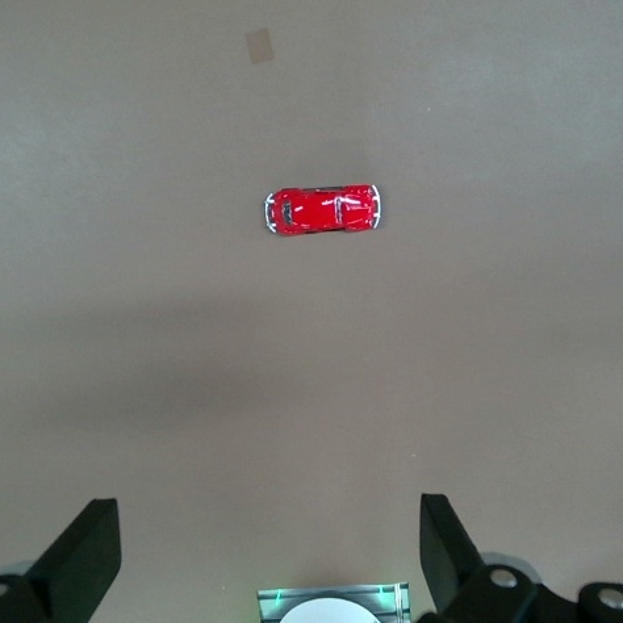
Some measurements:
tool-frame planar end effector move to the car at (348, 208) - right 0.054m, up 0.137m
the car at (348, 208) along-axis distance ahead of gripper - 0.366m
